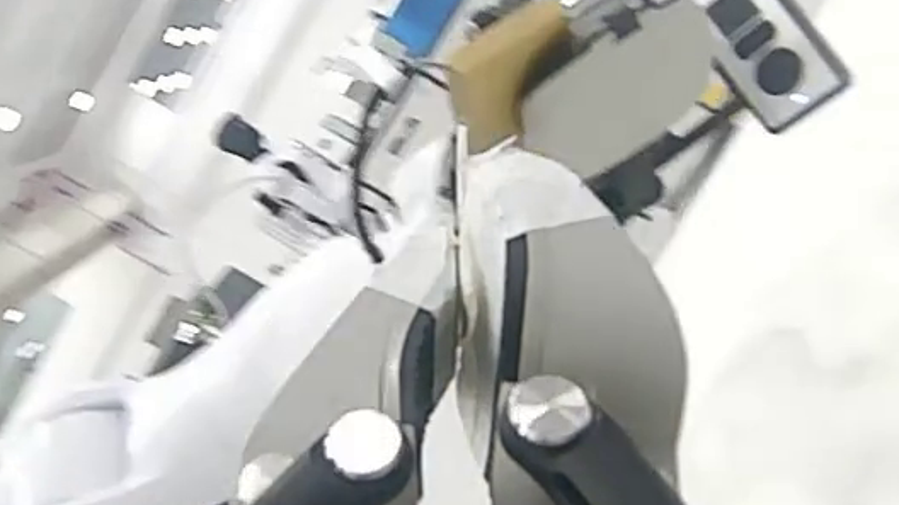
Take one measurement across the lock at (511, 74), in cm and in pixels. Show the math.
Physical span ≈ 3.5 cm
Opposite edges: (451, 107), (569, 43)
Apparent span = √((569 - 451)² + (107 - 43)²) = 134 px
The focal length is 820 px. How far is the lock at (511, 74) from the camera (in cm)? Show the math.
Depth = focal length × physical span / apparent span = 820 × 3.5 / 134 = 21.4 cm
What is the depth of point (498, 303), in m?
0.10
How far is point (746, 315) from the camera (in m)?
0.53
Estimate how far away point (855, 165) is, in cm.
51.1
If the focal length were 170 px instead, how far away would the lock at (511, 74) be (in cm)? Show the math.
Depth = focal length × physical span / apparent span = 170 × 3.5 / 134 = 4.4 cm
